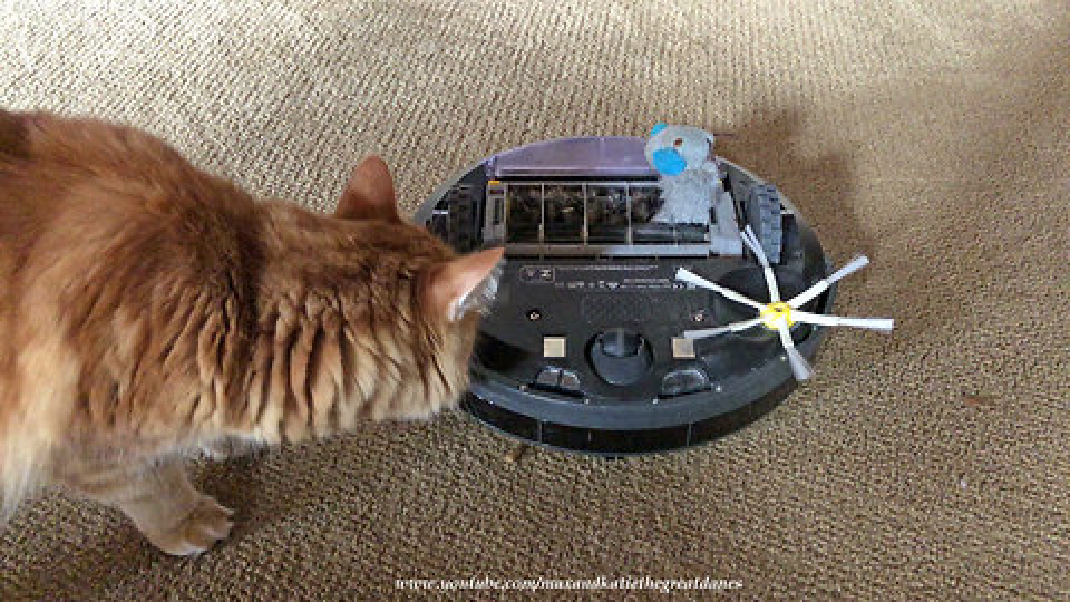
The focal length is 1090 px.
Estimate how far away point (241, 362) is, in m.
0.677
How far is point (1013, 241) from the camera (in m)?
1.057
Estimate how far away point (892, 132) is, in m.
1.179
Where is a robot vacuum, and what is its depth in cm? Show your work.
Pixel: (625, 297)
Edges: (415, 217), (812, 355)
Apparent span = √((812 - 415)² + (355 - 217)²) = 420 px
Physical span ≈ 32.6 cm
Distance from the camera = focal length · physical span / apparent span = 1090 · 32.6 / 420 = 84.6 cm
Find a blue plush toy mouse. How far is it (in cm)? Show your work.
Pixel: (685, 172)
Edges: (676, 125), (694, 221)
Apparent span = √((694 - 676)² + (221 - 125)²) = 98 px
Physical span ≈ 7.9 cm
Distance from the camera = focal length · physical span / apparent span = 1090 · 7.9 / 98 = 87.9 cm
